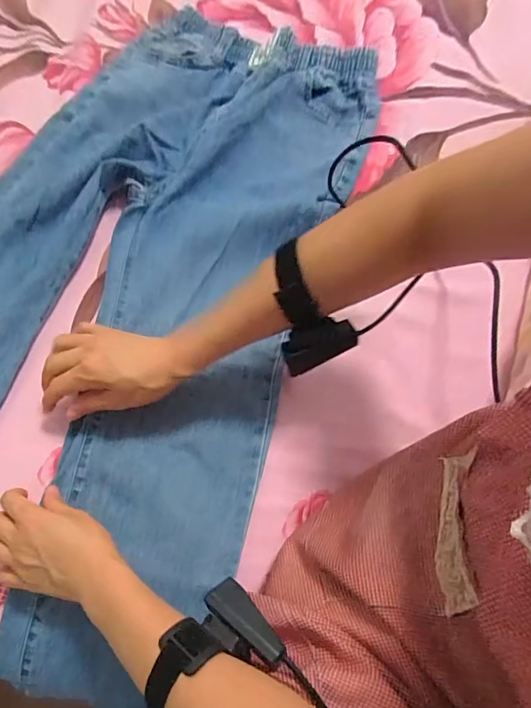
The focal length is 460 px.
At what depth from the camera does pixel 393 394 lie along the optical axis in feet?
1.836

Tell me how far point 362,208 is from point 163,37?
0.514 meters

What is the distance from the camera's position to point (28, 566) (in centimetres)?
33.7

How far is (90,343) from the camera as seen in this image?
0.455 m

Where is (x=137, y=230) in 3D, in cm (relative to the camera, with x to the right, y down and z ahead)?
(-16.5, -13.7, 61.5)

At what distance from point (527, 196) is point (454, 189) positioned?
48 mm

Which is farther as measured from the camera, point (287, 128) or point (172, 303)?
point (287, 128)

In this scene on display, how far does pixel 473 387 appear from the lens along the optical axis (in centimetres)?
57.4

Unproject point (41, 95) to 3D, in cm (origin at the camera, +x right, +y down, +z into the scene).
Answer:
(-32.7, -34.1, 73.1)

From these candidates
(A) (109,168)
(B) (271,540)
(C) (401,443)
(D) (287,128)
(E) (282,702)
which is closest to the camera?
(E) (282,702)

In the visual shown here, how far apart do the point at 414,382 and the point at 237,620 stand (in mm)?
362

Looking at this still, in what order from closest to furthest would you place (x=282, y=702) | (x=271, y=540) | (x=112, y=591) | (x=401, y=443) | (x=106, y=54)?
1. (x=282, y=702)
2. (x=112, y=591)
3. (x=271, y=540)
4. (x=401, y=443)
5. (x=106, y=54)

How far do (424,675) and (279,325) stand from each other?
0.307 m

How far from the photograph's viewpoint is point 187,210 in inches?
24.85

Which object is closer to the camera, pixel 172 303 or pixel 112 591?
pixel 112 591

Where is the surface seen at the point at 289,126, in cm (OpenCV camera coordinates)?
(1.8, -26.0, 69.5)

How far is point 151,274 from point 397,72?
44.8 cm

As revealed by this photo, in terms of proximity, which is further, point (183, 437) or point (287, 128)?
point (287, 128)

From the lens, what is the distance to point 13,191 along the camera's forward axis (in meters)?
0.619

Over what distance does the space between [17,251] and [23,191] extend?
0.094m

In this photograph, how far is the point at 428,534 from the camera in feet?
1.243

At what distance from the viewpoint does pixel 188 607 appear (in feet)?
1.274

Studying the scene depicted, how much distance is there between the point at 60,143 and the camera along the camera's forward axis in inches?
25.75
